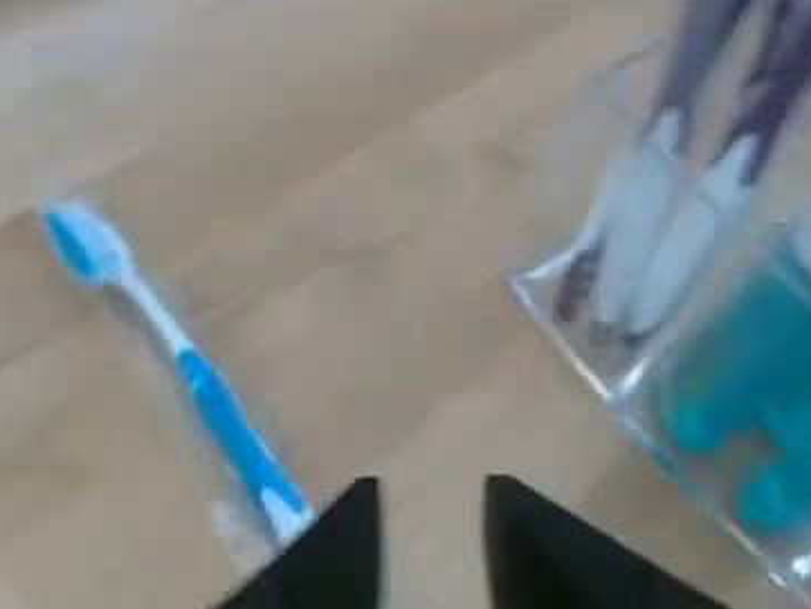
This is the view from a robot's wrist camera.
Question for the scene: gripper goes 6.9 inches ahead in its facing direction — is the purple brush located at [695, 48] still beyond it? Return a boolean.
False
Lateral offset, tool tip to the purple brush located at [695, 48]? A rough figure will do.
Right 3 inches.
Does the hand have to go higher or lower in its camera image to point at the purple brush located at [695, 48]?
Up.
